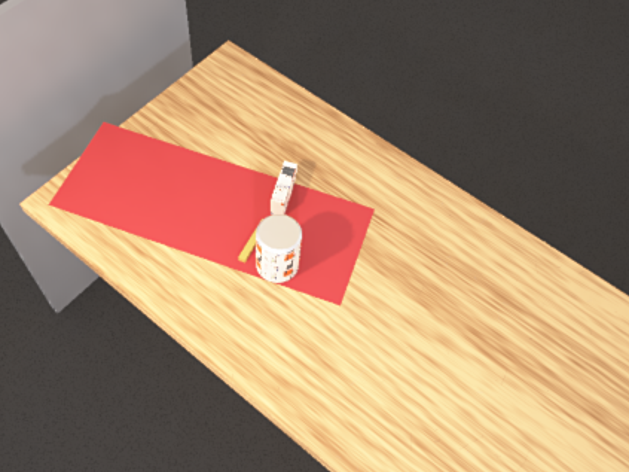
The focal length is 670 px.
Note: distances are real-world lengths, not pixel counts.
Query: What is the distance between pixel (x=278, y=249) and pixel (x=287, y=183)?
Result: 182 mm
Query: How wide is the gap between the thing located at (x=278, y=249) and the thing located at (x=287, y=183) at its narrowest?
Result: 61 mm
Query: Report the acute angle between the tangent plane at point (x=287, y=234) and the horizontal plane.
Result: 0°
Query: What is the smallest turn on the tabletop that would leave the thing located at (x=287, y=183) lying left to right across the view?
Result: 76°
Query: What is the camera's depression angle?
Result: 59°
